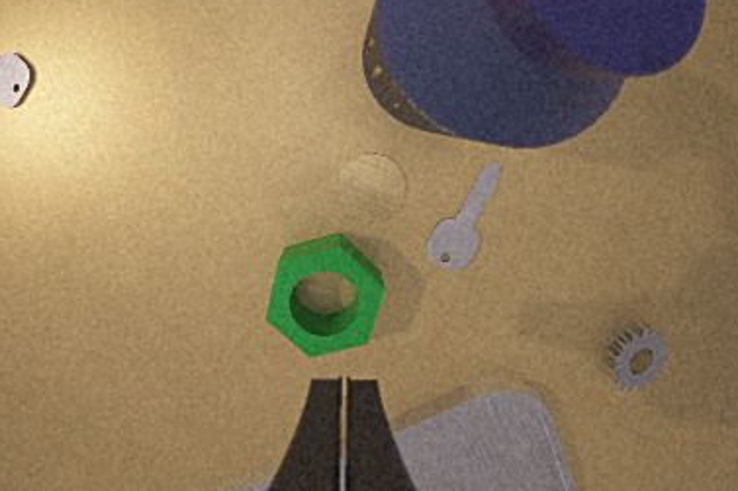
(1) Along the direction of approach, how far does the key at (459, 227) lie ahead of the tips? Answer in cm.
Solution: 7.9 cm
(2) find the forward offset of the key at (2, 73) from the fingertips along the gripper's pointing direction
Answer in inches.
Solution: 2.9 in
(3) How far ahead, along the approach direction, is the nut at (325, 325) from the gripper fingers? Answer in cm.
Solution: 7.1 cm
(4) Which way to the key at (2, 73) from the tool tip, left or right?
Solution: left
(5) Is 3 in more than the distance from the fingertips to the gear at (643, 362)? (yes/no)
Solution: no
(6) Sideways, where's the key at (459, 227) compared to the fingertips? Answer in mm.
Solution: 43 mm to the right
